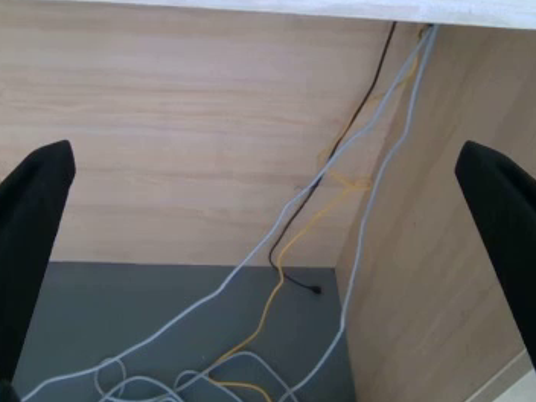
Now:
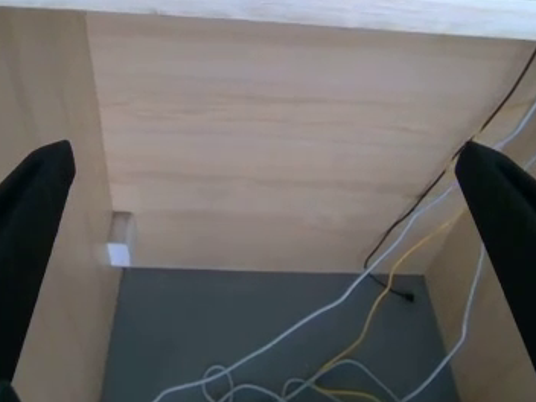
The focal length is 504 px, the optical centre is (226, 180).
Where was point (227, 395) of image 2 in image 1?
[118, 386]
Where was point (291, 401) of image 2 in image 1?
[181, 392]
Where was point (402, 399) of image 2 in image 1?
[290, 390]
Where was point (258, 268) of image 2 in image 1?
[167, 259]
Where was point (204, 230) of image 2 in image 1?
[104, 220]
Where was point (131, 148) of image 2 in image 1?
[11, 136]
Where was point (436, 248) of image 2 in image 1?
[342, 241]
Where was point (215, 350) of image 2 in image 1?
[113, 338]
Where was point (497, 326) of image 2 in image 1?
[379, 318]
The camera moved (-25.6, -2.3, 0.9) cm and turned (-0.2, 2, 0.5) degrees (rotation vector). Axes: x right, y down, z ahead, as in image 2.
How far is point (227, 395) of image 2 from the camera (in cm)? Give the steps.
In image 1: (118, 386)
Lens distortion: small
With the camera's turn undone = (118, 386) rotated by (0.2, -2, -0.5) degrees = (101, 387)
Shift in x = 101 − 227 = -126 px
Pixels from centre = 101 − 226 = -125 px
Depth = (focal length × move right − pixels from centre × move ahead) ÷ shift = (504 × (-25.6) − (-125) × 0.9) ÷ (-126) = (-12902.4 − (-112.5)) ÷ (-126) = -12789.9 ÷ (-126) = 101.5 cm
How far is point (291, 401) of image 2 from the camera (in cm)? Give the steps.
In image 1: (181, 392)
Lens distortion: small
With the camera's turn undone = (181, 392) rotated by (0.2, -2, -0.5) degrees = (165, 391)
Shift in x = 165 − 291 = -126 px
Pixels from centre = 165 − 226 = -61 px
Depth = (focal length × move right − pixels from centre × move ahead) ÷ shift = (504 × (-25.6) − (-61) × 0.9) ÷ (-126) = (-12902.4 − (-54.9)) ÷ (-126) = -12847.5 ÷ (-126) = 102.0 cm
